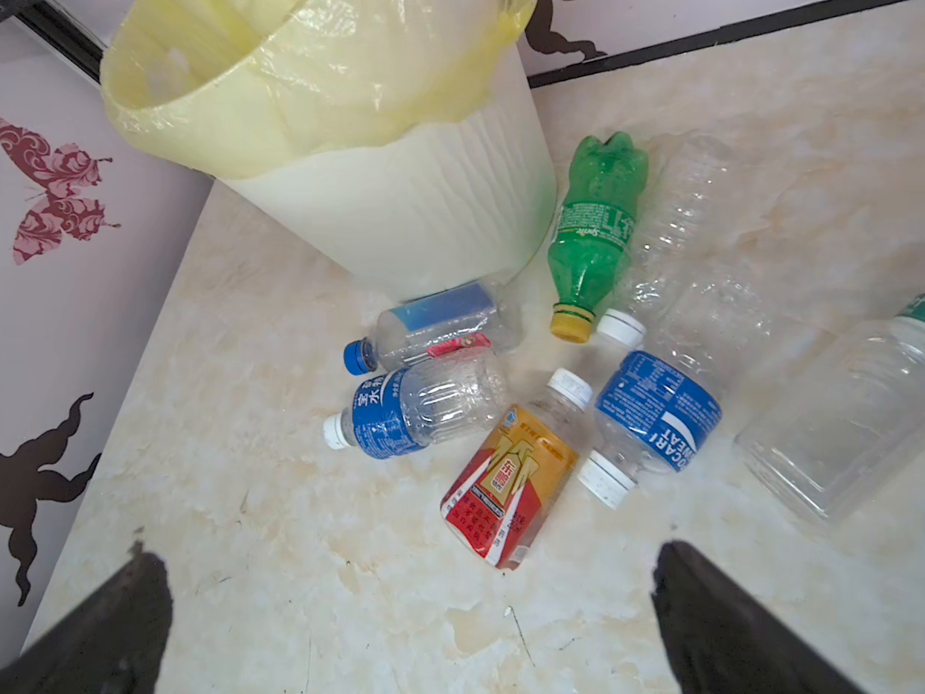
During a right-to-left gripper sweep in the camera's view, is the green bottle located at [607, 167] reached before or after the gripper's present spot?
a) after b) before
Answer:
b) before
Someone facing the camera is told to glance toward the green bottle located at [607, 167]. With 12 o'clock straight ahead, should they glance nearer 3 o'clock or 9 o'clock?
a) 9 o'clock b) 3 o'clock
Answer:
a) 9 o'clock
